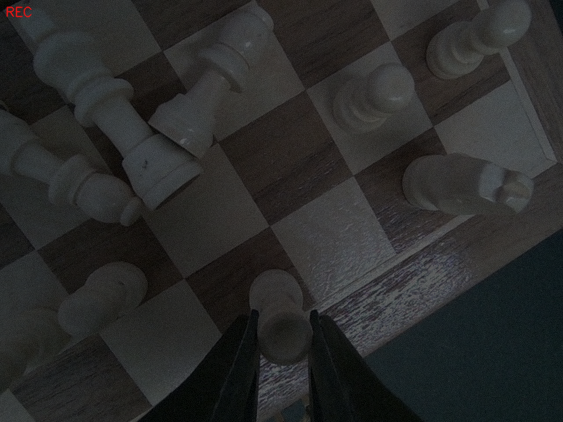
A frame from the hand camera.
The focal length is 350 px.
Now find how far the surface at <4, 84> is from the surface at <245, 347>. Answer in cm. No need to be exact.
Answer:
In the real scene, the surface at <245, 347> and the surface at <4, 84> are separated by 10 centimetres, point to point.
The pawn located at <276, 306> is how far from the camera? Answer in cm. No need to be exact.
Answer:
The pawn located at <276, 306> is at a depth of 8 centimetres.
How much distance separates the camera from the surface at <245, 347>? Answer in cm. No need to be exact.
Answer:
The range from the camera to the surface at <245, 347> is 7 centimetres.
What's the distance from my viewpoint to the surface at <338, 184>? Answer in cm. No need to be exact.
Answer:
The picture puts the surface at <338, 184> at a depth of 11 centimetres.
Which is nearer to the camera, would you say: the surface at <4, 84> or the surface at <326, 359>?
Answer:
Comparing the surface at <4, 84> with the surface at <326, 359>, the nearer to the camera is the surface at <326, 359>.
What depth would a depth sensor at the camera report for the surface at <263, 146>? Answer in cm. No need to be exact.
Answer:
The surface at <263, 146> is at a depth of 10 centimetres.
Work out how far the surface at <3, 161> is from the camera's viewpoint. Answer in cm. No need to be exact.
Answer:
Looking through the camera, the surface at <3, 161> is about 8 centimetres away.
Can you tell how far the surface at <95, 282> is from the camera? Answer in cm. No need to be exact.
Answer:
From the viewpoint of this photo, the surface at <95, 282> is 9 centimetres away.
